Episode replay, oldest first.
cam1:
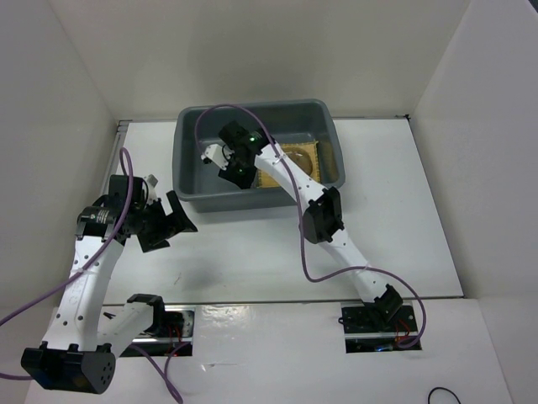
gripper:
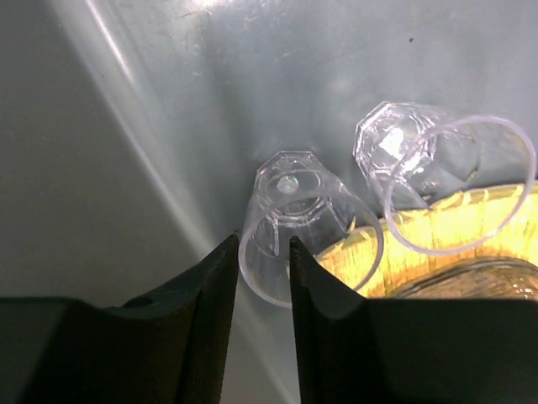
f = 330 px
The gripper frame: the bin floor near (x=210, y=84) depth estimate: 6.9 in
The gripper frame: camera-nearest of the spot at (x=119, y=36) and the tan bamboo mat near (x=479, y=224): the spot at (x=119, y=36)
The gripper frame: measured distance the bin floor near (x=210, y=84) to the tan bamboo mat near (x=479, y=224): 7.7 in
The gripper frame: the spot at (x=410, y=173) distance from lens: 8.1 in
